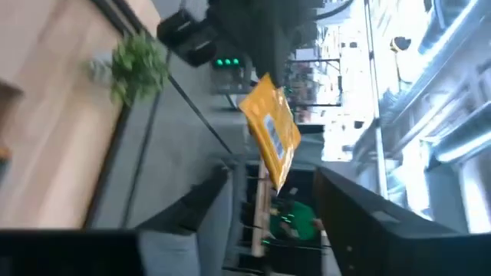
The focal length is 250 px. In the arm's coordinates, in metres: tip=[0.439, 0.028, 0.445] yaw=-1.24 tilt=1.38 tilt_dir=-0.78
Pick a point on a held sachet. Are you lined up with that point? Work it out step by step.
Held sachet: at (270, 133)
Spot straight below the gripper: left of the image
Error right in the image ≈ 0.064 m
Error up in the image ≈ 0.028 m
Image right, in the arm's axes = (cos(yaw), sin(yaw)) = (cos(-1.24), sin(-1.24)) = (0.325, -0.946)
Image up, in the arm's axes = (-sin(yaw), cos(yaw)) = (0.946, 0.325)
Move = error right × image right + error up × image up = 0.064 × (0.325, -0.946) + 0.028 × (0.946, 0.325) = (0.047, -0.051) m
Goal = tip + move = (0.439, 0.028) + (0.047, -0.051) = (0.486, -0.023) m
Distance to move = √(0.047² + (-0.051)²) = 0.069 m
Lined up (within 0.02 m)? 0.069 ≥ 0.02, so no
